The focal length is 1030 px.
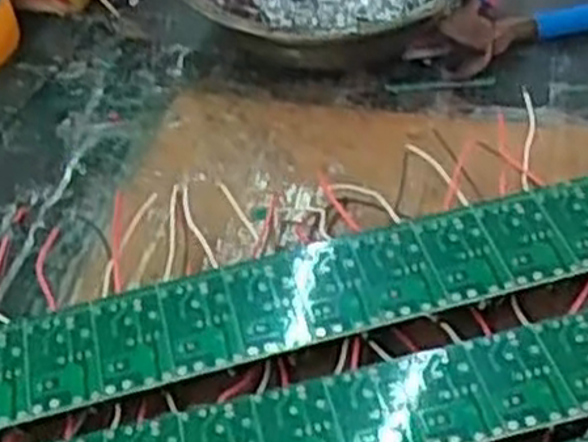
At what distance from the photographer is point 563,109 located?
0.38 m

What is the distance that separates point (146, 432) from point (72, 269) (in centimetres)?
8.5

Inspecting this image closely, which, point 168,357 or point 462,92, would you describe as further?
point 462,92

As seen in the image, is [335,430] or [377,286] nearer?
[335,430]

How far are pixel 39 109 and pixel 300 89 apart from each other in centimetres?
10.6

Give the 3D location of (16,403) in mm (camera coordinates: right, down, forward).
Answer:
(-78, 51, 292)

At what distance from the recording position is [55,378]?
0.30 m

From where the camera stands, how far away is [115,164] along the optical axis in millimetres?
384

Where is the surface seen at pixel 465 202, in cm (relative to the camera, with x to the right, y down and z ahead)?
(5.6, -0.6, 33.5)

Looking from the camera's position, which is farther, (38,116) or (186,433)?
(38,116)

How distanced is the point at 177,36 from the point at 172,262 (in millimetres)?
138

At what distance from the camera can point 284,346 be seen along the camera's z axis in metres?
0.30

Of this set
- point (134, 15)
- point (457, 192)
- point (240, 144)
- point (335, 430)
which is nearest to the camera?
point (335, 430)

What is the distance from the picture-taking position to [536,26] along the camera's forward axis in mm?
406

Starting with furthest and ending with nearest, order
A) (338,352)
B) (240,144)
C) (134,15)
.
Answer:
(134,15)
(240,144)
(338,352)

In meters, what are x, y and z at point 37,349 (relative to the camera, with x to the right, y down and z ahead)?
(-0.075, 0.038, 0.305)

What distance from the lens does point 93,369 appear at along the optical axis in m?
0.30

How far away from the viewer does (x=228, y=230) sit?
34.8 centimetres

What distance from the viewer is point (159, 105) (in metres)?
0.41

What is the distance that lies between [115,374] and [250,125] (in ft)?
0.42

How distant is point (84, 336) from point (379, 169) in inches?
4.74

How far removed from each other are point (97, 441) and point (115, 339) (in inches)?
1.32

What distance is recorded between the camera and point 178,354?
297 mm
